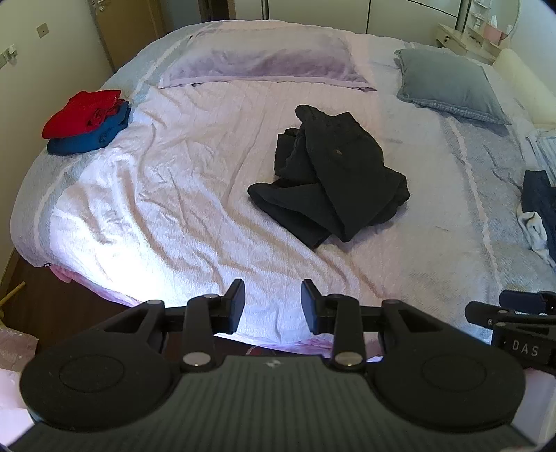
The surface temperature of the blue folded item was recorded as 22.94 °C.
Input: Find the real distance, not the image one, between the grey pillow @ (448, 83) and the bed @ (166, 208). [cm]
Output: 91
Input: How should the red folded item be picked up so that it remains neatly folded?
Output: It should be supported from underneath and lifted gently, keeping its layers together.
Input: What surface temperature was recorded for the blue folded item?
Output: The recorded surface temperature of the blue folded item was 22.94 °C.
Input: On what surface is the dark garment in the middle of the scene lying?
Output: It is lying on a bed covered with a pale sheet.
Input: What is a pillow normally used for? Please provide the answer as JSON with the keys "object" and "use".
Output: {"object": "pillow", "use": "supporting the head while resting or sleeping"}
